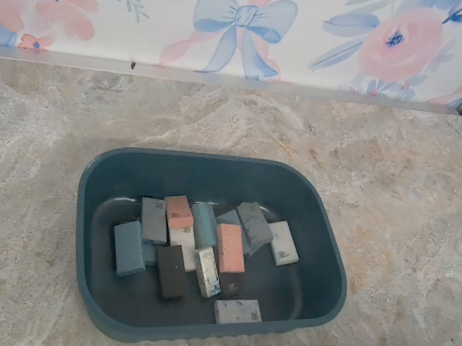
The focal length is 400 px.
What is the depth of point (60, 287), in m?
0.358
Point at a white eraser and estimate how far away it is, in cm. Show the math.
Position in the image: (283, 240)
Endpoints: (279, 221), (287, 264)
Span in pixels = √((287 - 279)² + (264 - 221)²) = 44 px
Physical span ≈ 4.5 cm
Depth = focal length · physical span / span in pixels = 400 · 4.5 / 44 = 40.9 cm
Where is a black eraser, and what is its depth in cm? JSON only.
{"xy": [171, 266], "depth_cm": 37.7}
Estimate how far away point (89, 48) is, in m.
0.529
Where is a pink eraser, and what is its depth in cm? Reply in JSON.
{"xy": [231, 263], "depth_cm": 38.9}
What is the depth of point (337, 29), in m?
0.584
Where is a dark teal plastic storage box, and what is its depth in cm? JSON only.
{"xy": [299, 293], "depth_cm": 42.4}
